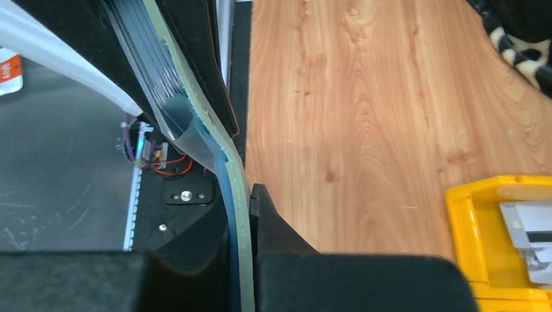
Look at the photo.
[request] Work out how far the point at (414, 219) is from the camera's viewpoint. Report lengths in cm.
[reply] 44.3 centimetres
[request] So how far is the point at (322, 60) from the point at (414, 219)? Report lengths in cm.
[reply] 26.2 centimetres
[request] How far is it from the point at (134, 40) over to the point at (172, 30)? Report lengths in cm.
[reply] 1.3 centimetres
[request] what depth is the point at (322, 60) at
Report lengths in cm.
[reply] 53.5 centimetres
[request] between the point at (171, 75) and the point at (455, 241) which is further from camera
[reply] The point at (455, 241)
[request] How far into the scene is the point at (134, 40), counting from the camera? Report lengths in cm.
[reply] 11.1 centimetres
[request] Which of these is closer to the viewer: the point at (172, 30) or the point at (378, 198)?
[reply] The point at (172, 30)
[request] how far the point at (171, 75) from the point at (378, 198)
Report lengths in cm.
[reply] 38.8 centimetres
